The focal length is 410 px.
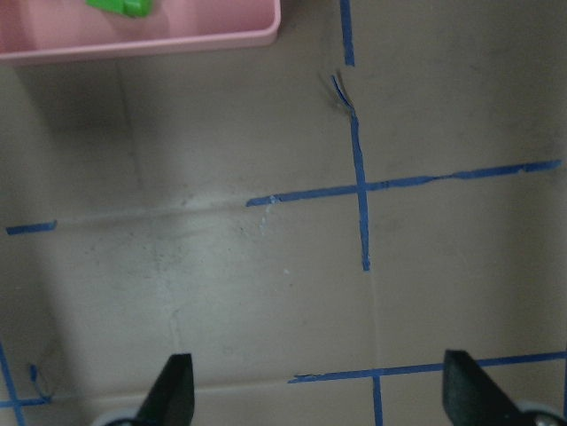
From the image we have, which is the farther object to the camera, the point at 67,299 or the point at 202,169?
the point at 67,299

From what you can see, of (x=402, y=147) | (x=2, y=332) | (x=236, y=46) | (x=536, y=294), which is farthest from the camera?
(x=2, y=332)

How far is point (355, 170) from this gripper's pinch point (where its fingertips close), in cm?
33.1

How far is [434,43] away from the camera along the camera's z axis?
432mm

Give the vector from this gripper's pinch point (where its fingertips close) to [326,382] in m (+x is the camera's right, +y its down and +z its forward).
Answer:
(0.041, 0.160, 0.370)

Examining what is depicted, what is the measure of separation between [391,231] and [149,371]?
0.36 meters

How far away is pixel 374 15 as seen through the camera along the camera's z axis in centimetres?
42.9

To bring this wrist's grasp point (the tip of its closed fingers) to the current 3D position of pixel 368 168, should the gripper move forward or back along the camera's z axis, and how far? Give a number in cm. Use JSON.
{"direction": "forward", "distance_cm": 30.5}

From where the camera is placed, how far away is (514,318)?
19.62 inches

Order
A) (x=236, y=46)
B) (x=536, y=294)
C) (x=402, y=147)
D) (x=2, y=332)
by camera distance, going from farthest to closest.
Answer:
(x=2, y=332) > (x=536, y=294) > (x=402, y=147) > (x=236, y=46)

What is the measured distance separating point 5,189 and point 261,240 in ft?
1.03

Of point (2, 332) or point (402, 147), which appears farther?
point (2, 332)

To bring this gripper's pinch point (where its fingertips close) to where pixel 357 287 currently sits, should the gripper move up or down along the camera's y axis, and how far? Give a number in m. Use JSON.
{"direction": "down", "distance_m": 0.033}

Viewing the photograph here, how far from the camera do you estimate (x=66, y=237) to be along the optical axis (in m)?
0.50

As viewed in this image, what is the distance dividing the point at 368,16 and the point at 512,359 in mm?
442

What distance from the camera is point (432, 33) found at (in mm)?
430

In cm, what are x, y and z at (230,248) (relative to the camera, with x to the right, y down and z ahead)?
(-6.6, 4.2, 49.5)

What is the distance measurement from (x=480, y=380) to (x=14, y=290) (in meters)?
0.57

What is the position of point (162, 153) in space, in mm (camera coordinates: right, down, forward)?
(-141, -69, 473)

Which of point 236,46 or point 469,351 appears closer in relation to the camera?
point 236,46

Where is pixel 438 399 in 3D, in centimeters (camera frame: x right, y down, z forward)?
(19.7, 24.0, 52.9)

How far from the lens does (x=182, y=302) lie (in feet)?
1.69

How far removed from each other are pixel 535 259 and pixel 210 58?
436 millimetres

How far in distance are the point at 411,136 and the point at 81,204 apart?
391 mm

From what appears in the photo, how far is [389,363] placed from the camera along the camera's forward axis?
1.706 feet

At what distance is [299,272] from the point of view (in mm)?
498

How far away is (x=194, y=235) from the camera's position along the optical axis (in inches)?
19.43
